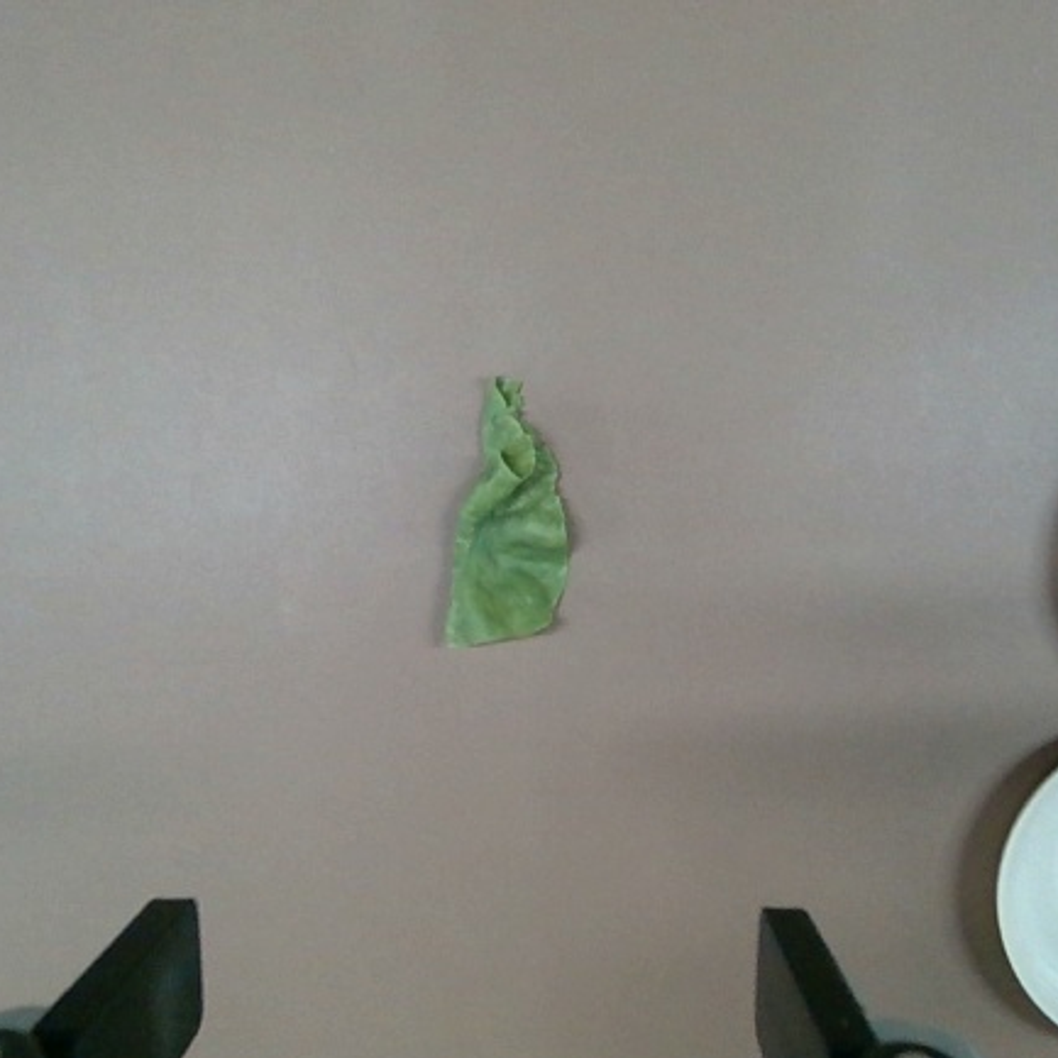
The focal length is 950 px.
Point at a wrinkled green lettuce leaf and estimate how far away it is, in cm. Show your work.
Pixel: (514, 543)
Edge pixels: (502, 639), (524, 420)
Size in the image = sqrt((524 - 502)**2 + (639 - 420)**2) = 220 px
Real size ~ 12.3 cm
Depth = focal length * real size / size in the image = 950 * 12.3 / 220 = 53.1 cm
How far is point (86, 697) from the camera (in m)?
0.550
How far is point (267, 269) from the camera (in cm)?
52.8
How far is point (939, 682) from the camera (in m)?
0.549
